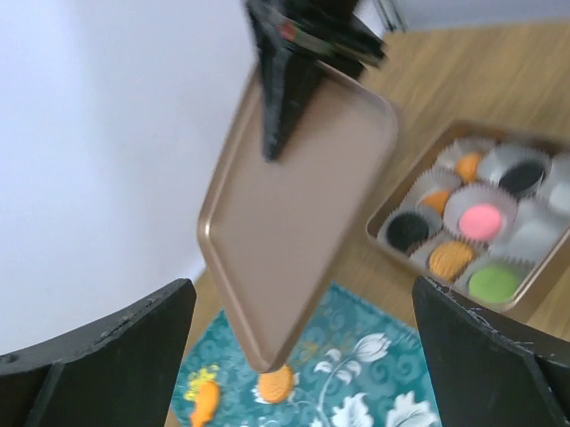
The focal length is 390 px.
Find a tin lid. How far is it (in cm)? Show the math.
Pixel: (278, 219)
Edges: (234, 330), (338, 73)
Apparent size = √((338 − 234)² + (330 − 73)²) = 277 px
Real size ≈ 18.5 cm
Depth = focal length × real size ÷ apparent size = 390 × 18.5 ÷ 277 = 26.0 cm
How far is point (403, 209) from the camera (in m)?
0.464
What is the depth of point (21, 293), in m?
0.538
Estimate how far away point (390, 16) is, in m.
0.767
